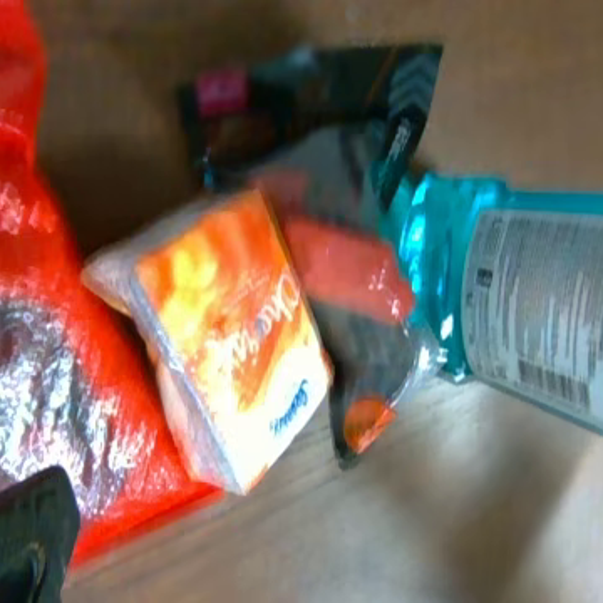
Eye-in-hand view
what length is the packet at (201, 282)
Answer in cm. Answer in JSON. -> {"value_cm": 7.5}
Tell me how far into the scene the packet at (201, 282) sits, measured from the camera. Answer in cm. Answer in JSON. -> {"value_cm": 14.0}
